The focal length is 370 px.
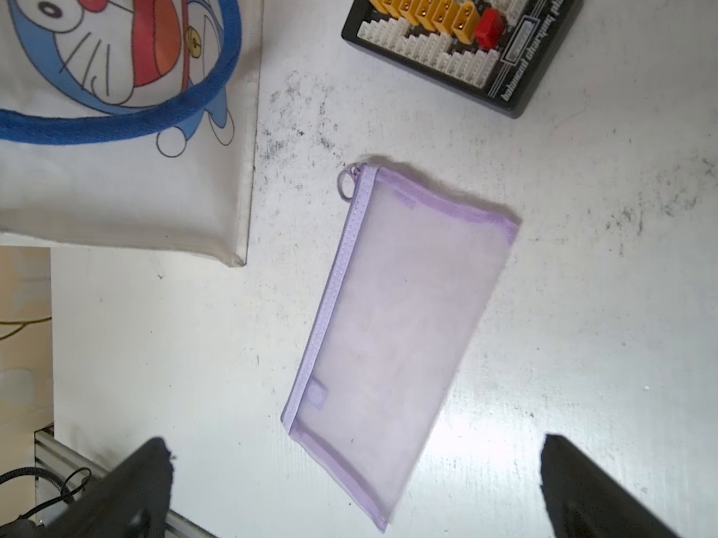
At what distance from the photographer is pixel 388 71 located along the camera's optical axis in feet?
0.88

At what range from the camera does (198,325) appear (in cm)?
40.2

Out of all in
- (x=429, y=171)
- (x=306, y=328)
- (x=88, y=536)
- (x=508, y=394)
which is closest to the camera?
(x=88, y=536)

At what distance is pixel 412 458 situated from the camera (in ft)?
0.89

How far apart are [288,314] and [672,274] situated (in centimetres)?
26.4

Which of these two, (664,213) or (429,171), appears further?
(429,171)

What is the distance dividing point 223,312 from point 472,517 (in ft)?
0.89

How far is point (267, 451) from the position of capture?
0.35m

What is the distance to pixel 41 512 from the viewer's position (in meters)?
0.54

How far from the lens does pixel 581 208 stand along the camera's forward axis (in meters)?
0.21

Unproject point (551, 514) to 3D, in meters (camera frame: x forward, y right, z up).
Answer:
(0.098, 0.049, -0.058)

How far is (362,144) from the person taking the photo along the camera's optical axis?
283 mm

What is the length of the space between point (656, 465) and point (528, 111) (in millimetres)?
191

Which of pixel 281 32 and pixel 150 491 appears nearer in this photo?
pixel 150 491

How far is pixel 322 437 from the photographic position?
311 mm

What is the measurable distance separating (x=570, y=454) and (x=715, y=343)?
0.15 metres

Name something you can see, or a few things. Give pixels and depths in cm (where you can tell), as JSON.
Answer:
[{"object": "purple mesh pouch", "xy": [400, 338]}, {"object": "connector board", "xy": [461, 26], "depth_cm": 21.6}]

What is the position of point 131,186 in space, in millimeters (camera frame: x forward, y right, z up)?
(268, -172, 59)
